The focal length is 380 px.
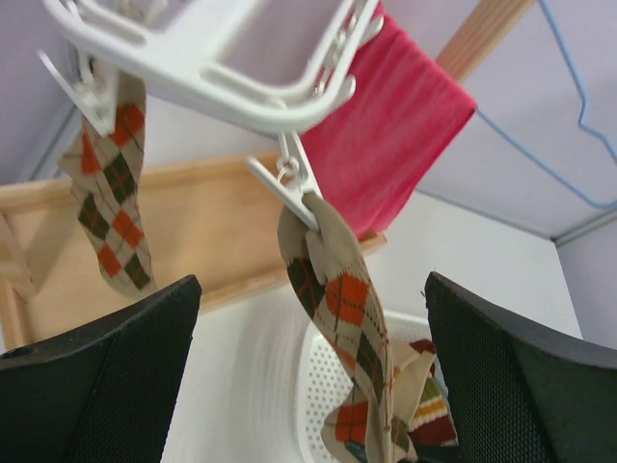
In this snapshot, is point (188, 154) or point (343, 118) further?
point (188, 154)

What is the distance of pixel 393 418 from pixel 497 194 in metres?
0.600

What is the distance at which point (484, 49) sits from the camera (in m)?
0.442

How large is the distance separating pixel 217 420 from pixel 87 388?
0.484 m

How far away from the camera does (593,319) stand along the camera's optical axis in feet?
2.981

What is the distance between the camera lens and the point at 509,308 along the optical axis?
822 millimetres

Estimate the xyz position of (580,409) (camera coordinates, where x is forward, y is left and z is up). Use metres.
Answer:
(0.061, -0.043, -0.029)

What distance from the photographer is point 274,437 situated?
51.7 cm

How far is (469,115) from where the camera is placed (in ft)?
1.333

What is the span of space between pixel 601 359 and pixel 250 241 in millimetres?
597

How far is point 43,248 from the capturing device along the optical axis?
0.509m

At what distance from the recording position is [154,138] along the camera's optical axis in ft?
2.191

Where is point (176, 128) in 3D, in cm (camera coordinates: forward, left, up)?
(69.8, 25.5, 19.3)

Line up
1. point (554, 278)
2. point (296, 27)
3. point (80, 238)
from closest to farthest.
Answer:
1. point (80, 238)
2. point (296, 27)
3. point (554, 278)

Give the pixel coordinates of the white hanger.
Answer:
(241, 82)

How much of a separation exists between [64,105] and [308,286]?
2.229 feet

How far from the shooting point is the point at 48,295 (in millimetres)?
485
